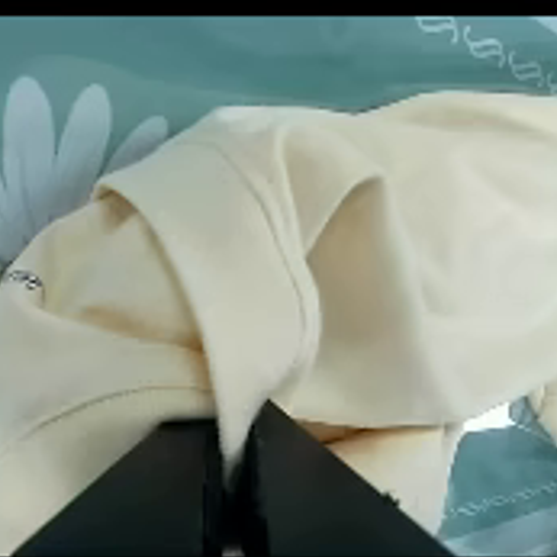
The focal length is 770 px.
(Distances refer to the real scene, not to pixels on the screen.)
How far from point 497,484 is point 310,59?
0.31m

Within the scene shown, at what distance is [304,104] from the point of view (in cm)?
24.6

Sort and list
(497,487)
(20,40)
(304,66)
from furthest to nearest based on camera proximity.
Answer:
1. (497,487)
2. (304,66)
3. (20,40)

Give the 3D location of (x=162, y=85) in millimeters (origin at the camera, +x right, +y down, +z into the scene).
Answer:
(-31, -52, 207)

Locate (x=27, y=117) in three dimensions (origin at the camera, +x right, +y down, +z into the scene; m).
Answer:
(-0.060, -0.039, 0.184)

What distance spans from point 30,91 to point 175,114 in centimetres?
4.3

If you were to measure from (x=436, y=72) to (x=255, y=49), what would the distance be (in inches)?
3.51

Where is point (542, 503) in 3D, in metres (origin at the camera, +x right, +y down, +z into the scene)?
(0.173, 0.148, 0.513)

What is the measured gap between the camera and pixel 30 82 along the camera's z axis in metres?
0.18

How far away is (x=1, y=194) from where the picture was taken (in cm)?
18.6

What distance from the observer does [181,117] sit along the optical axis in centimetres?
21.5

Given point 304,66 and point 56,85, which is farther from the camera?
point 304,66

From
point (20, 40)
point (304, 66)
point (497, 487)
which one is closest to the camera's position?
point (20, 40)

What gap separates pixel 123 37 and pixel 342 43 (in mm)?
81

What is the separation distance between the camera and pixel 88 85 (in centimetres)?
19.2

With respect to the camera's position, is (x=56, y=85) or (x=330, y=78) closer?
(x=56, y=85)

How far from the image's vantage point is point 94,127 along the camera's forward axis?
19.7cm

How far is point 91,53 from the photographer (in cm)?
18.9

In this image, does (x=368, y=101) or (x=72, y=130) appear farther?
(x=368, y=101)

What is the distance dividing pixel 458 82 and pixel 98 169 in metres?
0.16

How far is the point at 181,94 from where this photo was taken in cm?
21.2

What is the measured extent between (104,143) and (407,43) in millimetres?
121

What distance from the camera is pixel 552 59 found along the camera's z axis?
0.34 meters
